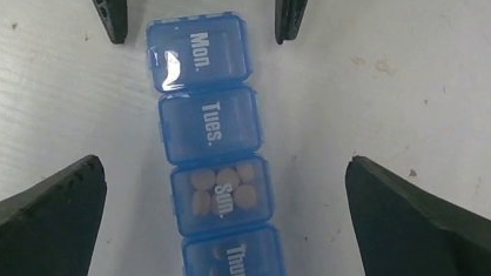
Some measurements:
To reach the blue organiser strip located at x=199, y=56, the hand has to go left.
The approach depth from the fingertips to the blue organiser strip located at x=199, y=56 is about 4.9 cm.
